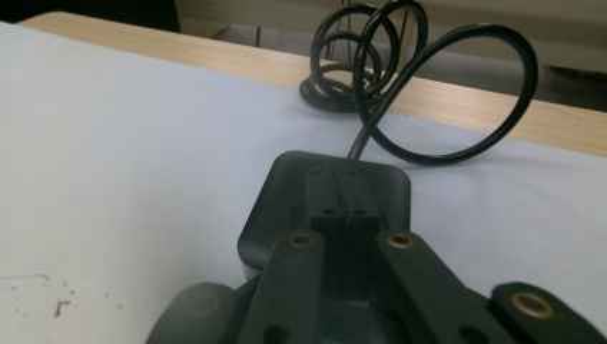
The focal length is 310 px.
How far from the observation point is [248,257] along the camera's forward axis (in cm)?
10.3

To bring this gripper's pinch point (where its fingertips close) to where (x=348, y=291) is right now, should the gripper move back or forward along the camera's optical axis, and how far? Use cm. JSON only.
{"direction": "back", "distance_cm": 3.3}

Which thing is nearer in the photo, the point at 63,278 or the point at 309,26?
the point at 63,278

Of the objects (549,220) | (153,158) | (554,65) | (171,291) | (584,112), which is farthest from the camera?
(554,65)

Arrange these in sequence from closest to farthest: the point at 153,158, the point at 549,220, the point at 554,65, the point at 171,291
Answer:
the point at 171,291 → the point at 549,220 → the point at 153,158 → the point at 554,65

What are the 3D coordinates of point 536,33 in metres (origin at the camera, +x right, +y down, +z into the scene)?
(0.861, -0.508, 1.140)

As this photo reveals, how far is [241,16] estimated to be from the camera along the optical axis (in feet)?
4.79

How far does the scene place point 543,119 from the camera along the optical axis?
0.28 meters

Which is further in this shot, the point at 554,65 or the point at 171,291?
the point at 554,65

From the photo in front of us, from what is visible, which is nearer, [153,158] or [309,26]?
[153,158]

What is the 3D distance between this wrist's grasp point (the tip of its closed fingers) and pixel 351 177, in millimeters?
15

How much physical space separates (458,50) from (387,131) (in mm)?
1270

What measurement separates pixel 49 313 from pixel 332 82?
0.25 m

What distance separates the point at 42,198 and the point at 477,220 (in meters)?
0.28

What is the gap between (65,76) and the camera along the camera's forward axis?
1.027 ft

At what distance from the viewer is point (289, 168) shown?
126mm

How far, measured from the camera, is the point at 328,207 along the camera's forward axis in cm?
8.3

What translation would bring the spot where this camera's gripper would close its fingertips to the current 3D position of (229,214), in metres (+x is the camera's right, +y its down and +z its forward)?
(-0.053, 0.019, 0.077)

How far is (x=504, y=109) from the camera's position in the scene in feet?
0.98

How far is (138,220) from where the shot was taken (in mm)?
188

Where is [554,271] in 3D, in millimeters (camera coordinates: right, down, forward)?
(132, 53, 162)

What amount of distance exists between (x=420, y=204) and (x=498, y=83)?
1.51 metres

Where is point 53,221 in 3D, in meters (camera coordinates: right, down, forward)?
(-0.152, 0.030, 0.188)

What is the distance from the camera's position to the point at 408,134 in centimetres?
24.0

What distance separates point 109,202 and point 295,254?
0.18 meters

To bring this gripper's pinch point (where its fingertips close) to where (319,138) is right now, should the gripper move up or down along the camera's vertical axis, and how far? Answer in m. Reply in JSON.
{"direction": "up", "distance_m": 0.032}
